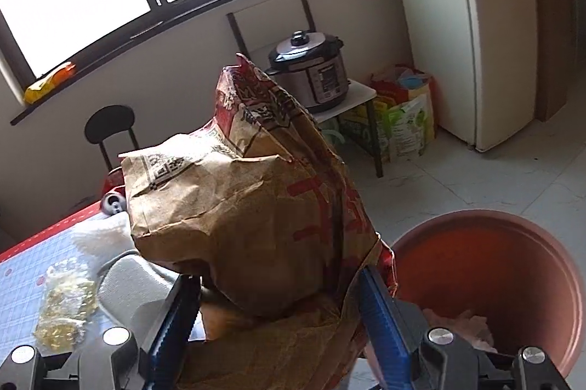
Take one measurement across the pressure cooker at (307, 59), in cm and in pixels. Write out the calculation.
Actual span: about 30.5 cm
Endpoints: (287, 39), (345, 97)
Span in pixels = sqrt((345 - 287)^2 + (97 - 39)^2) = 82 px
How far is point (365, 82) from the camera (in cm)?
166.6
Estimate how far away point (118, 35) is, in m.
1.257
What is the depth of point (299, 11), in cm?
137.4
